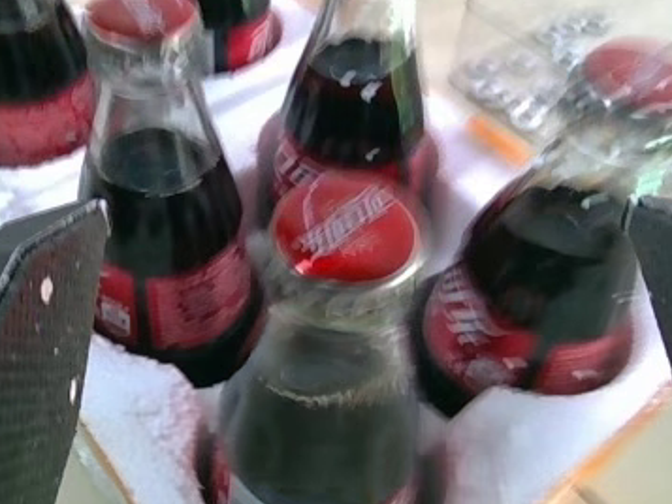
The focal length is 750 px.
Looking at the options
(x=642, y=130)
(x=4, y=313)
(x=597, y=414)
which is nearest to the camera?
(x=4, y=313)

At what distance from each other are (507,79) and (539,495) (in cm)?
31.5

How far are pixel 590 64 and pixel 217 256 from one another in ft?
0.350

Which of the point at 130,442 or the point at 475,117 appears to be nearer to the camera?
the point at 130,442

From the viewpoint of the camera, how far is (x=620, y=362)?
0.219 metres

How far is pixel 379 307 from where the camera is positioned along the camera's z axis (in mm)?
142

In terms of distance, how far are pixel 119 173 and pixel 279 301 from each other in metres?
0.067

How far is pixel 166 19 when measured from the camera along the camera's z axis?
166 millimetres

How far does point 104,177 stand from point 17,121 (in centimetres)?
7.2

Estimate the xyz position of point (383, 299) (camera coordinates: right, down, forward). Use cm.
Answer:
(0.8, 0.9, 14.0)

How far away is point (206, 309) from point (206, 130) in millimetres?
54

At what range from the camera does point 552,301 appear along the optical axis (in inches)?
7.70

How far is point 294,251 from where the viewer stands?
0.139 meters

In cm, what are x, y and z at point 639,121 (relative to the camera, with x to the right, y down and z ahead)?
(6.4, -2.8, 16.1)

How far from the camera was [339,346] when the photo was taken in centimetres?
14.8

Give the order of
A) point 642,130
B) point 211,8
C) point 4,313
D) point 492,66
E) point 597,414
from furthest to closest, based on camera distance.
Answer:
point 492,66 → point 211,8 → point 597,414 → point 642,130 → point 4,313

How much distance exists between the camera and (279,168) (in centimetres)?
24.3

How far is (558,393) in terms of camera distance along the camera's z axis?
21.4cm

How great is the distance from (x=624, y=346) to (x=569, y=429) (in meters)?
0.028

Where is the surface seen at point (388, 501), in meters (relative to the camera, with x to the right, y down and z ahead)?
(0.011, 0.056, 0.175)

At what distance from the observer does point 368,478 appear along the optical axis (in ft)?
0.549

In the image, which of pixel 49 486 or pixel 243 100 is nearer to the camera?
pixel 49 486

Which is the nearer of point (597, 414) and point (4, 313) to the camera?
point (4, 313)
